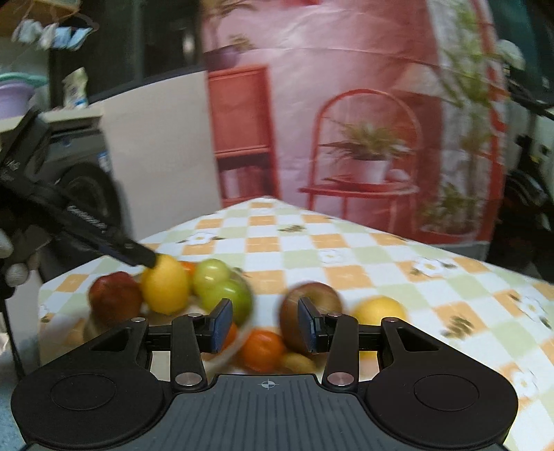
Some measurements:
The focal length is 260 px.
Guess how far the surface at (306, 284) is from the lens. approx. 22.5 centimetres
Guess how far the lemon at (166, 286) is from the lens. approx. 24.9 centimetres
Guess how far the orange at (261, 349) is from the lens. approx. 19.5 centimetres
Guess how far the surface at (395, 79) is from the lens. approx. 67.2 centimetres
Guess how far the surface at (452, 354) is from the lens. approx. 5.5 centimetres
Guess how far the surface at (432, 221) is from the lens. approx. 88.9 centimetres
